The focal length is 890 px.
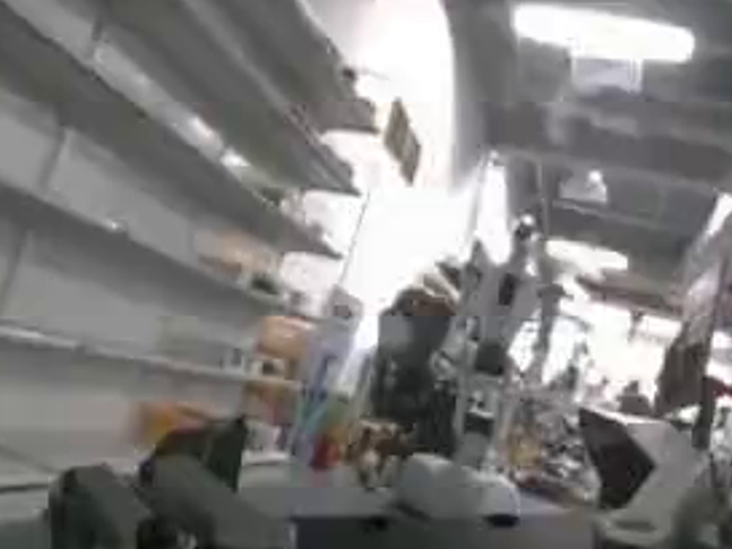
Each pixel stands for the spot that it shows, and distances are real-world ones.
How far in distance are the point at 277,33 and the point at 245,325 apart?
142.2 cm

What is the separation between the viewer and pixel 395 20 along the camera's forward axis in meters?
5.387

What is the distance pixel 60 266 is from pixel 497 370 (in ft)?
8.881

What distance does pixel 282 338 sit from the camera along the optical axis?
182.56 inches

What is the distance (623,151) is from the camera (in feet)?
28.731

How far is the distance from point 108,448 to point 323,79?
171.1cm

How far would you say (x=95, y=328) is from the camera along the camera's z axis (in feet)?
9.626

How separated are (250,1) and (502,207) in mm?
6657

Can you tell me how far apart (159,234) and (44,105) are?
0.865 m

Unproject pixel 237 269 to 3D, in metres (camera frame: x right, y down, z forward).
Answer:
(-0.560, -0.028, 3.889)

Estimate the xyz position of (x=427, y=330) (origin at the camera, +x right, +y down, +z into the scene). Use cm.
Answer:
(46.8, 41.8, 677.5)

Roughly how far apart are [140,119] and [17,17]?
0.604 meters

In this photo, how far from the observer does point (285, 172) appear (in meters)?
4.042

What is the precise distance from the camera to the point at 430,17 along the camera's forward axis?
611.3cm

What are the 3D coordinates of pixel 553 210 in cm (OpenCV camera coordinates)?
(197.3, -68.3, 930.3)

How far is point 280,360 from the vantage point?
15.294ft

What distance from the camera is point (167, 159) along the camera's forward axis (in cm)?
278.0

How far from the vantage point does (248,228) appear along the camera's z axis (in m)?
3.804
